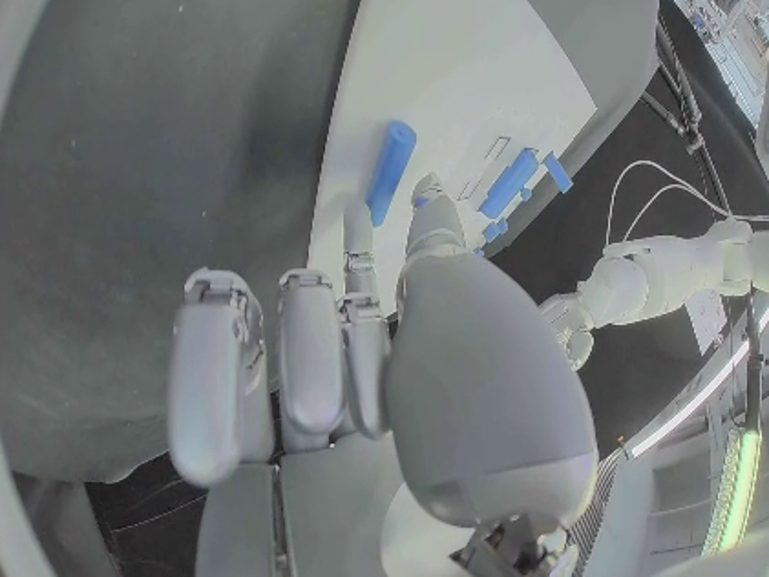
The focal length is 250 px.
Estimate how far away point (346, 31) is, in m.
0.065
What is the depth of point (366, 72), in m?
0.076
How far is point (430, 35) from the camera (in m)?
0.077
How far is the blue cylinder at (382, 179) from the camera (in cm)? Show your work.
Actual size ≈ 4.0 cm
Opposite edges: (370, 211), (405, 125)
Size in pixels = √((405 − 370)² + (211 − 125)²) = 93 px
Distance from the camera = focal length × actual size ÷ size in pixels = 250 × 4.0 ÷ 93 = 10.8 cm
